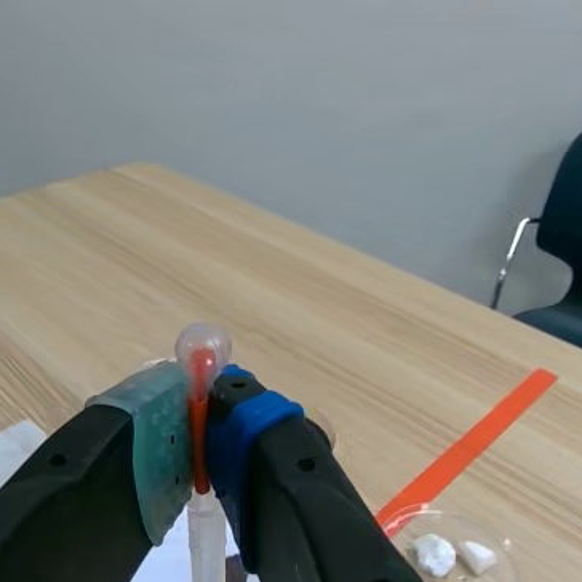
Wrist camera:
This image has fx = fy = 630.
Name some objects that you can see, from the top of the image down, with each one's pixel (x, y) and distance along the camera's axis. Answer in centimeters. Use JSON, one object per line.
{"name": "clear petri dish", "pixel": [339, 446], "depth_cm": 48.2}
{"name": "red tape strip", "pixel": [450, 464], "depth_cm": 47.2}
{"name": "white chunk", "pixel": [435, 555], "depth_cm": 38.9}
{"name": "white chunk", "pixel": [477, 557], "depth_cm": 39.7}

